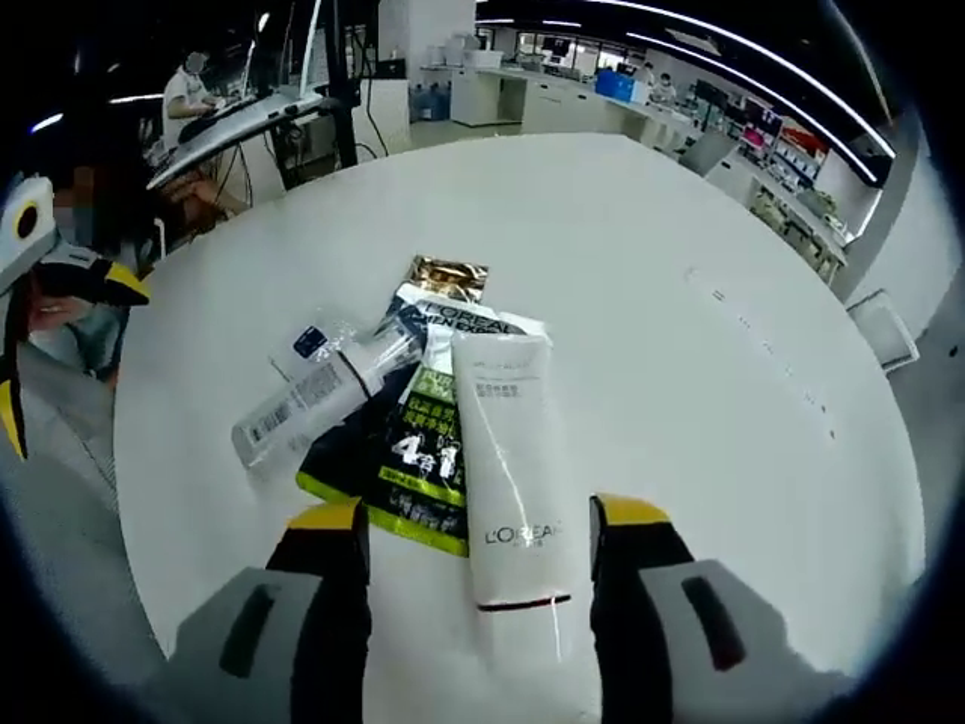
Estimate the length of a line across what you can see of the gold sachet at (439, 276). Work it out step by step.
Actual size ≈ 6.3 cm
Edges: (409, 270), (485, 286)
Size in pixels = √((485 - 409)² + (286 - 270)²) = 78 px
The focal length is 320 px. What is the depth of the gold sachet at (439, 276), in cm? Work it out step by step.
Distance from the camera = focal length · actual size / size in pixels = 320 · 6.3 / 78 = 25.8 cm
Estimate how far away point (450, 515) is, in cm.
14.5
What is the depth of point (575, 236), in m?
0.298
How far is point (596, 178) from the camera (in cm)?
41.2
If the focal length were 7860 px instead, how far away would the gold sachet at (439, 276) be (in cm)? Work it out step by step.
Distance from the camera = focal length · actual size / size in pixels = 7860 · 6.3 / 78 = 634.8 cm
